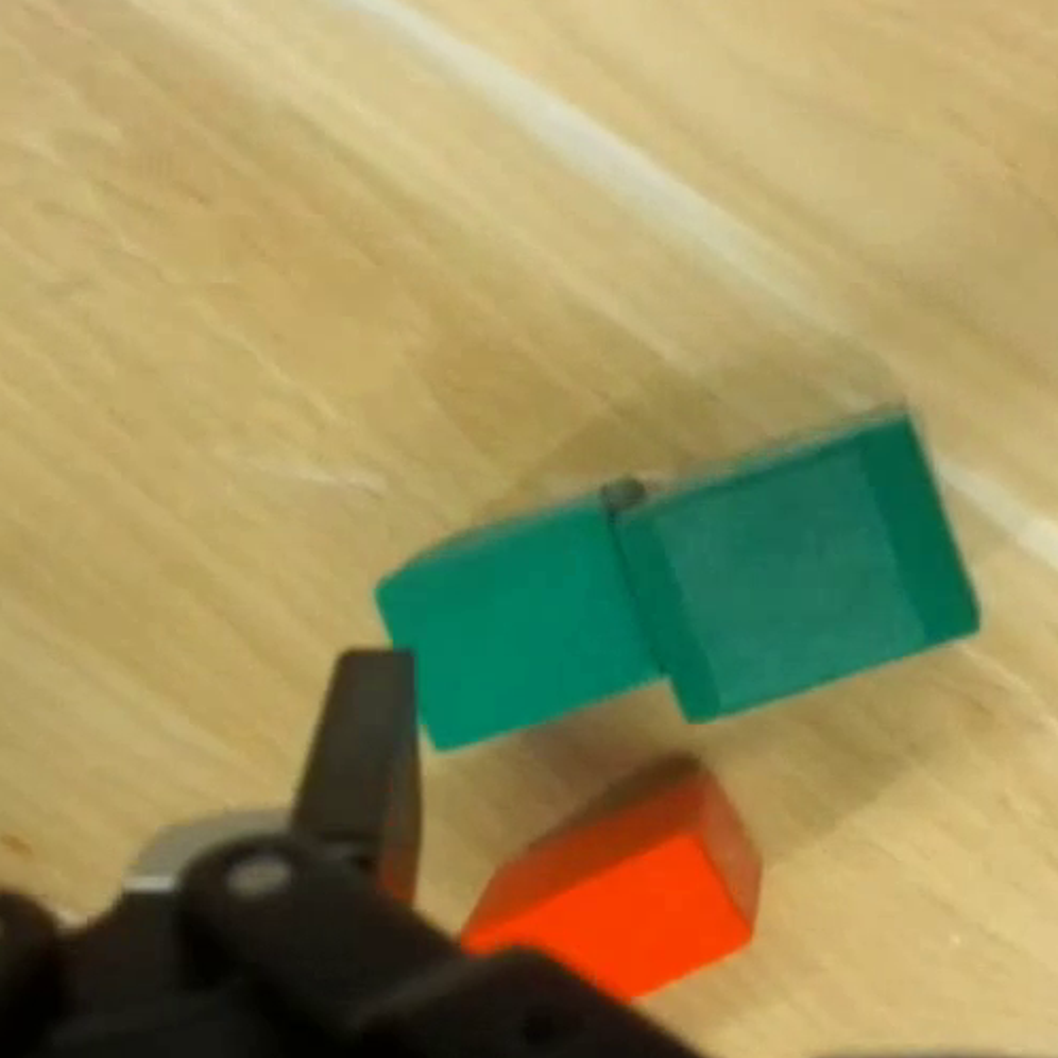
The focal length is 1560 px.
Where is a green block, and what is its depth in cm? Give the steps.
Position in the image: (791, 551)
Opposite edges: (644, 618), (943, 516)
Size in the image = sqrt((943 - 644)^2 + (618 - 516)^2) = 316 px
Physical size: about 3.7 cm
Depth = focal length * physical size / size in the image = 1560 * 3.7 / 316 = 18.3 cm
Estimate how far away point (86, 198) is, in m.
0.228
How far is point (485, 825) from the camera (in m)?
0.238
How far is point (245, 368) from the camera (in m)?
0.229
